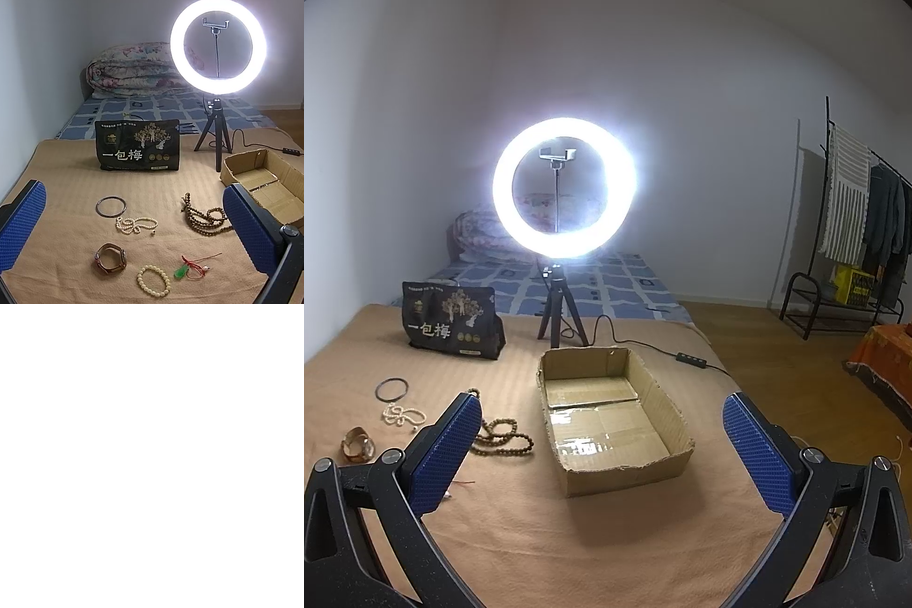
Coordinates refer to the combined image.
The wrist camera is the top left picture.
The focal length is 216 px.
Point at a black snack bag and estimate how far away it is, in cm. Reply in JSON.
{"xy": [137, 145], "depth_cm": 59.6}
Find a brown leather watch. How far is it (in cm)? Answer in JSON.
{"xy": [111, 259], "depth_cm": 34.2}
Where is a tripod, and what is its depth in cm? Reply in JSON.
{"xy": [217, 126], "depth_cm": 58.5}
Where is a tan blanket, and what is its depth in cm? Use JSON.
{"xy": [69, 188], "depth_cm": 54.1}
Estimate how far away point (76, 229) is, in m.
0.411
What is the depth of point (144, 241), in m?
0.378
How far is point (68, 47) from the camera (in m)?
1.099
